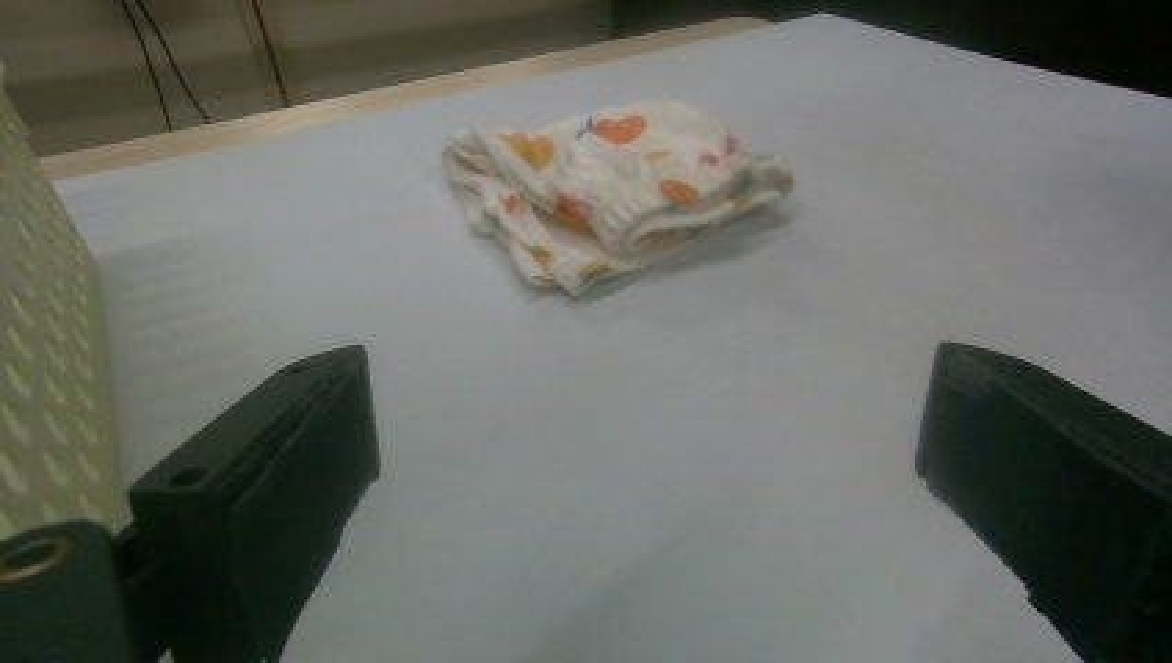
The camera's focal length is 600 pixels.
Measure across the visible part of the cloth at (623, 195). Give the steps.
Actual span ≈ 15.3 cm
Endpoints: (468, 219), (790, 170)
Span in the image = √((790 − 468)² + (219 − 170)²) = 326 px
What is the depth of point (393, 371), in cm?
21.4
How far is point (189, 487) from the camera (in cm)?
5.8
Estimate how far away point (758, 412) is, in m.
0.201
